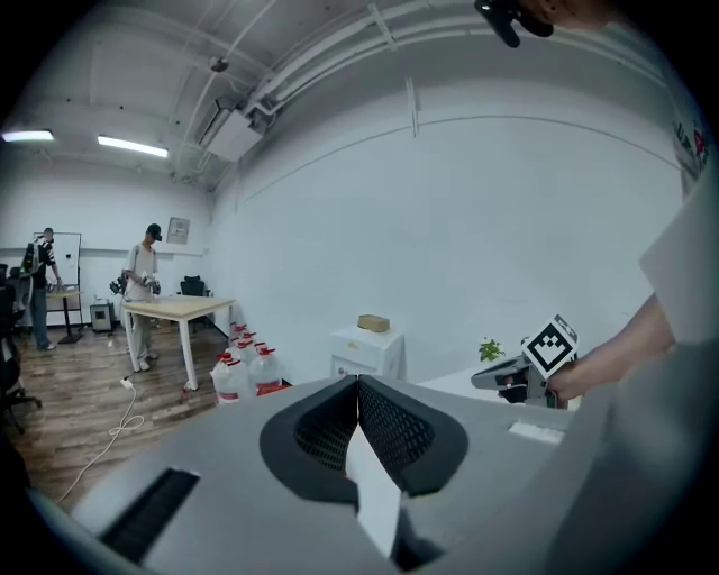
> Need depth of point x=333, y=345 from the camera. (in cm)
81.9 cm
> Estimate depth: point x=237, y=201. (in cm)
225.0 cm
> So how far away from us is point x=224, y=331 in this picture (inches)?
101.8 in
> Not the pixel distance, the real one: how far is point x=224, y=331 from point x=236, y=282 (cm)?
120.6 cm
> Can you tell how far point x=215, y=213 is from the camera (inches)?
116.7 in
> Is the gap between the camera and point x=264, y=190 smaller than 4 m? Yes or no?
yes
